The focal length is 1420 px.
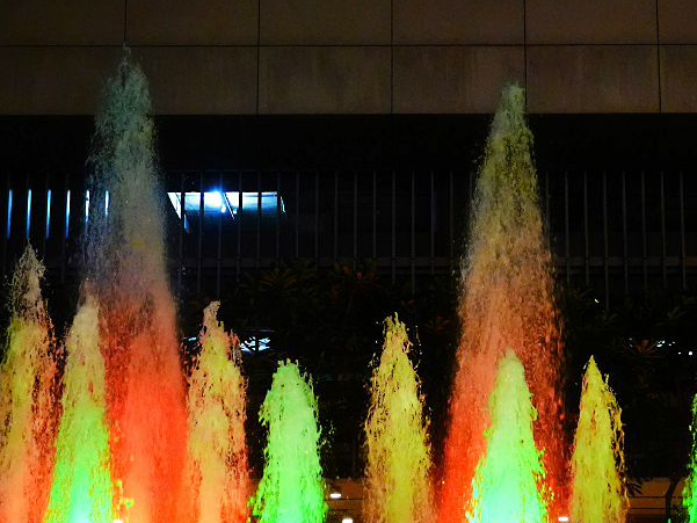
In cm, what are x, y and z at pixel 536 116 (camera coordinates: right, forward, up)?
(385, 2906, 297)

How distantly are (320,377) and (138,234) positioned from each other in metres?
9.14

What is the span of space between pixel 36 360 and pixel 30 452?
240cm

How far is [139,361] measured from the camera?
2375 centimetres

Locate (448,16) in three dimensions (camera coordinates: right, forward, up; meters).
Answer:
(2.07, 29.57, 5.07)

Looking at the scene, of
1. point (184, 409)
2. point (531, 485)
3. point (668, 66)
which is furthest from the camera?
point (668, 66)

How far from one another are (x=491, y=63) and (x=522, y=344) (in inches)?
318

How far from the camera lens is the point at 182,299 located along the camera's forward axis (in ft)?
83.2

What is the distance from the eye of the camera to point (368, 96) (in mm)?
29137

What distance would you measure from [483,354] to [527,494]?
15.8 feet

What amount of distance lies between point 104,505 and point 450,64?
1364 centimetres

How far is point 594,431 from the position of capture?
22.2 m

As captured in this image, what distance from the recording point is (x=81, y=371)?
2126cm

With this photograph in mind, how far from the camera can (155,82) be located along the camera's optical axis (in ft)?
97.0

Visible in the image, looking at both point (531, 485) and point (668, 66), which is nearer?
point (531, 485)

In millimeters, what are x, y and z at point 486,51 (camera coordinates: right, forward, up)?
(2845, 29311, 4323)

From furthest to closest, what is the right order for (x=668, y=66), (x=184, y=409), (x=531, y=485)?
(x=668, y=66)
(x=184, y=409)
(x=531, y=485)

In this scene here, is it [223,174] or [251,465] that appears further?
[223,174]

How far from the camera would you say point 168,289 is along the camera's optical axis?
90.7 feet

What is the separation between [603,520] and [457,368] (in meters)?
3.44

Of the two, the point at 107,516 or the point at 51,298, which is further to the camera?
the point at 51,298

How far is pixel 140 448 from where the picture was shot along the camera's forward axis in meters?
21.6

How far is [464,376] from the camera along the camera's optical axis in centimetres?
2267
